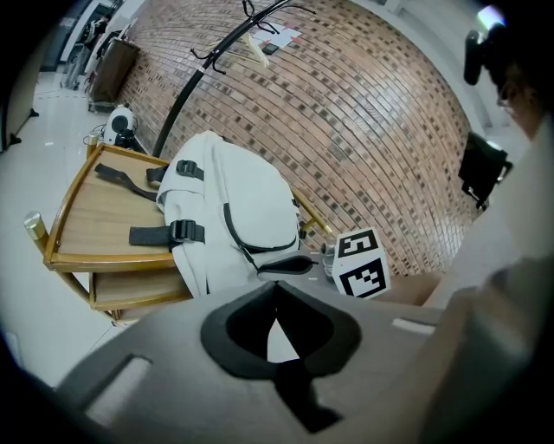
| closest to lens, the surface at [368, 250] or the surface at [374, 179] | The surface at [368, 250]. |
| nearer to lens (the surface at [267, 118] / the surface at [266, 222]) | The surface at [266, 222]. |
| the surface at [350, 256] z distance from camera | 140 millimeters. |
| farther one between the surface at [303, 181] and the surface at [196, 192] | The surface at [303, 181]. |
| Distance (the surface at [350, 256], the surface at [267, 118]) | 877 millimeters. |
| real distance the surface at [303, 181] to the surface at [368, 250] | 721 millimeters. |
